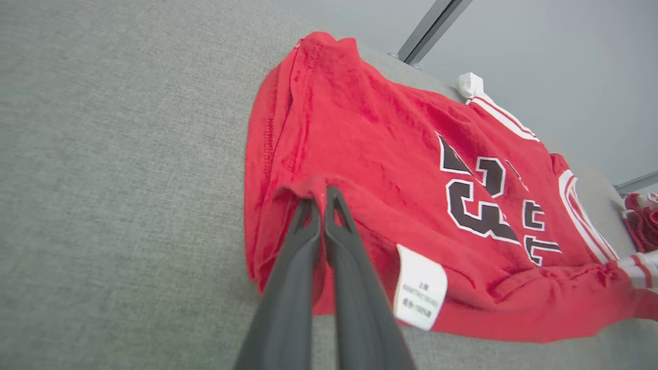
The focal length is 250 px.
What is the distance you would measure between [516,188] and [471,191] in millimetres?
64

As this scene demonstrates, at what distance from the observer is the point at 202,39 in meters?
0.197

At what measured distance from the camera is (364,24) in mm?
556

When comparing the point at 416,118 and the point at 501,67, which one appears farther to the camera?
the point at 501,67

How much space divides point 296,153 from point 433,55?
0.591 metres

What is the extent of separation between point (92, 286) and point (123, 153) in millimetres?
66

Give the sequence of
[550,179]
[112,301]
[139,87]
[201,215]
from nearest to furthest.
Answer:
[112,301]
[201,215]
[139,87]
[550,179]

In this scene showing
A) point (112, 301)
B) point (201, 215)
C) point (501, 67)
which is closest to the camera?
point (112, 301)

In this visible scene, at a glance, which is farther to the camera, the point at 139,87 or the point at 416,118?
the point at 416,118

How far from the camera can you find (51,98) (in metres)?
0.130

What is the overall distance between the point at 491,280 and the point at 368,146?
0.424 ft

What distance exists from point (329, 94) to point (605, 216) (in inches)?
16.85

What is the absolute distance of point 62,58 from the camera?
14.4 centimetres

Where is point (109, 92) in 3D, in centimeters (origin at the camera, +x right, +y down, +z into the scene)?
(-13.0, -5.1, 14.5)

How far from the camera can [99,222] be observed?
4.43 inches

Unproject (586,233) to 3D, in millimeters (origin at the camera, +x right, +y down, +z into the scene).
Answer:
(292, 64, 271)

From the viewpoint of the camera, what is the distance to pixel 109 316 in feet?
0.326

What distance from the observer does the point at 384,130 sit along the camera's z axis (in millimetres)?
215

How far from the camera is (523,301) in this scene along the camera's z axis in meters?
0.164

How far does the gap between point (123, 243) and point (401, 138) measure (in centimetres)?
20.0

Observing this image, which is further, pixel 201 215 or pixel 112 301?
pixel 201 215

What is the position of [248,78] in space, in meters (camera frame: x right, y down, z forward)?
(-0.061, -0.076, 0.193)

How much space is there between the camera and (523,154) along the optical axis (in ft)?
0.982
